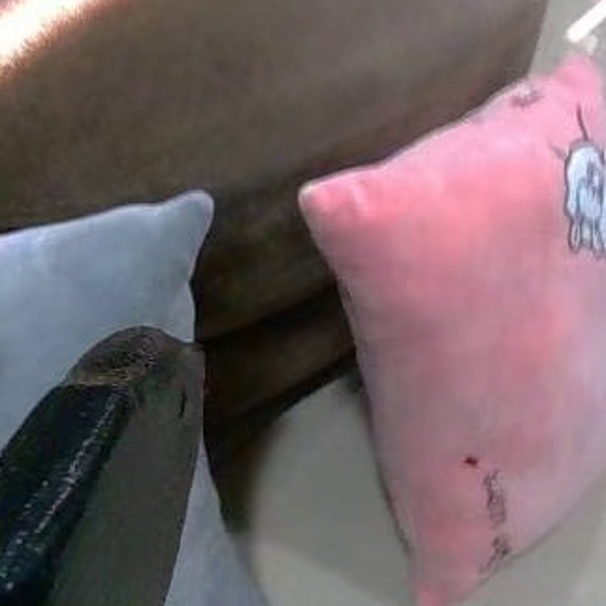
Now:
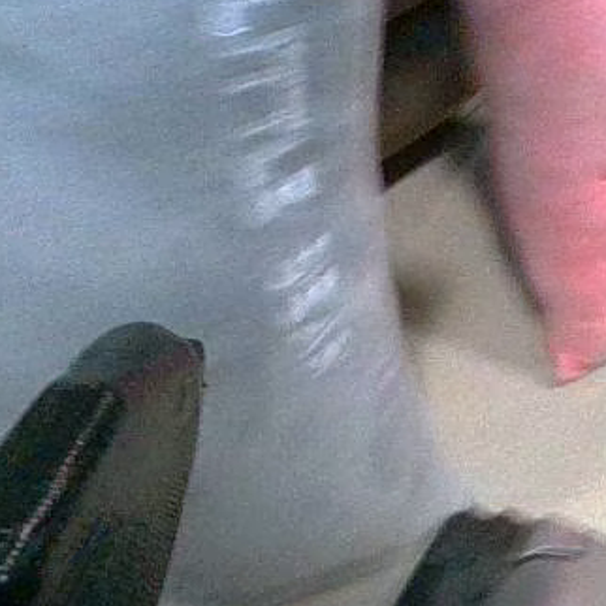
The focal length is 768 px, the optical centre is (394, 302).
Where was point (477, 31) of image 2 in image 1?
[356, 349]
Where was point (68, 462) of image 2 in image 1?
on the gripper
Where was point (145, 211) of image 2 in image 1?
out of view
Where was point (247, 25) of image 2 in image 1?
hidden
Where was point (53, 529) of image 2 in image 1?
on the gripper
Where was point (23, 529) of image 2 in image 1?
on the gripper
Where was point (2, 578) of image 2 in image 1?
on the gripper
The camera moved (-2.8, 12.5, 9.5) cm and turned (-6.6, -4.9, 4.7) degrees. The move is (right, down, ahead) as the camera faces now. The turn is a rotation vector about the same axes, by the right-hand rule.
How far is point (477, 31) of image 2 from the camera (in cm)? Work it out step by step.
Match in image 1: (356, 349)
Lens distortion: small
Without the rotation = (356, 349) rotated by (6.6, 4.9, -4.7) degrees = (422, 261)
Shift in y = 261 − 31 = 230 px
Pixels from centre = 261 − 302 = -41 px
Depth = (focal length × move down − pixels from centre × move ahead) / shift = (768 × 12.5 − (-41) × 9.5) / 230 = (9600 − (-389.5)) / 230 = 9989.5 / 230 = 43.4 cm
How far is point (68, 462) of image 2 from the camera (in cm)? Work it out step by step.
Match in image 1: it moves with the camera, so can't triangulate
Depth ≈ 6.7 cm
